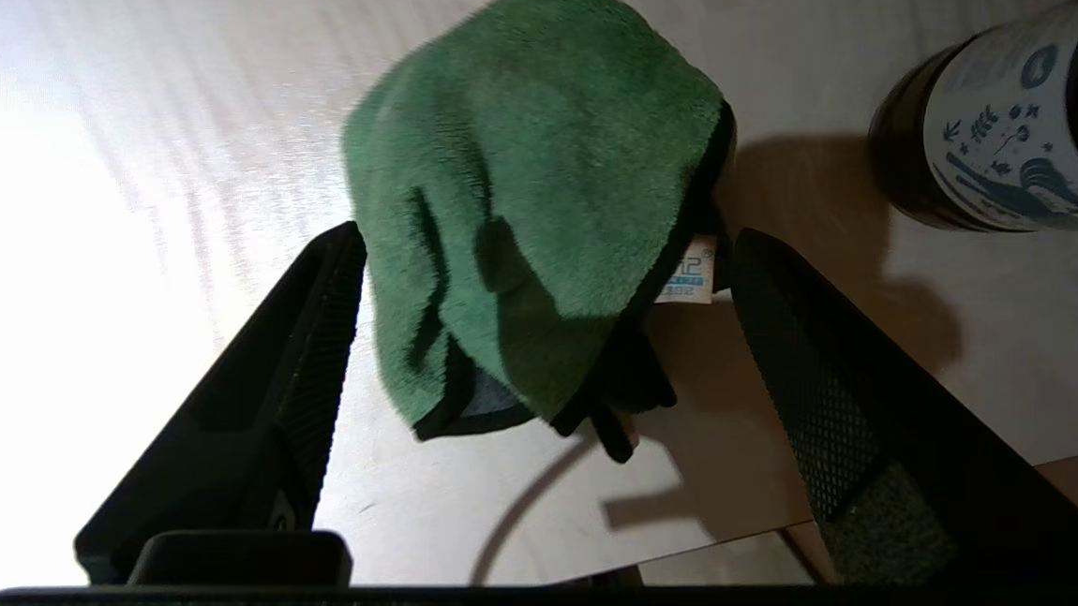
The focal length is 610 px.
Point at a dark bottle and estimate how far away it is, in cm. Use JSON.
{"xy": [995, 118], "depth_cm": 15.8}
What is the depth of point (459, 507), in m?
0.26
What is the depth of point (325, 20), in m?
0.26
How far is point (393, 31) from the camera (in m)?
0.25
